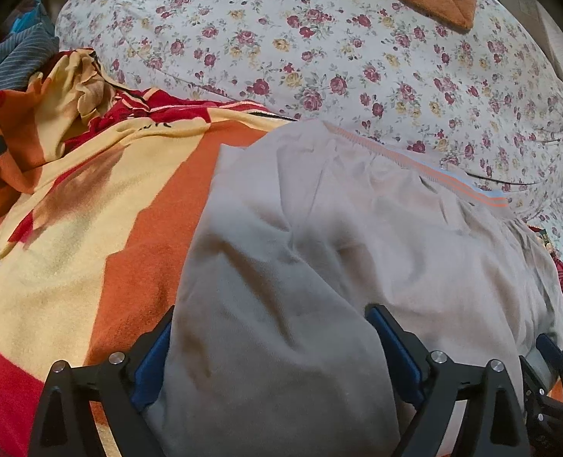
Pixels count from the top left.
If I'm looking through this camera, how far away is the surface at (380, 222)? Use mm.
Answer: About 137 mm from the camera.
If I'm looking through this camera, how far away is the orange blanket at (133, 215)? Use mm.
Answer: About 135 mm from the camera.
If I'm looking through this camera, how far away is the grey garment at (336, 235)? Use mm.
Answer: About 123 mm from the camera.
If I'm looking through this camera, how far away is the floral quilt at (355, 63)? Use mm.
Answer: About 273 mm from the camera.
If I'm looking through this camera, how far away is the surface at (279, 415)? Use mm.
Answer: About 60 mm from the camera.
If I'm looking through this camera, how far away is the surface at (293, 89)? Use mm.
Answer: About 290 mm from the camera.
